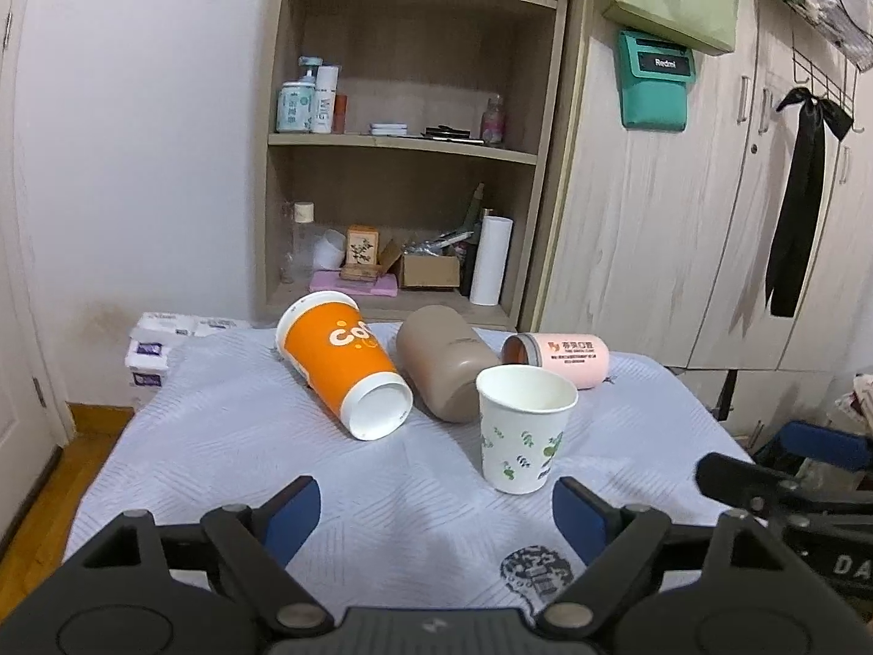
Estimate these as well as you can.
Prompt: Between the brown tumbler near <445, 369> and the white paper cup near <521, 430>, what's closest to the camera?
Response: white paper cup

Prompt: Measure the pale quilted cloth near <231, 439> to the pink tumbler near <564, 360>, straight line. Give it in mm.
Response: 317

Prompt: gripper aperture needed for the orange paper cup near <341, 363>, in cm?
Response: 6.8

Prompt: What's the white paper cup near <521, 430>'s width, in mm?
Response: 60

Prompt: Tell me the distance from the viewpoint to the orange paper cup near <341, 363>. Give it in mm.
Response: 361

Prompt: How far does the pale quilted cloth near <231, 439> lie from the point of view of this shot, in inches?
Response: 13.5

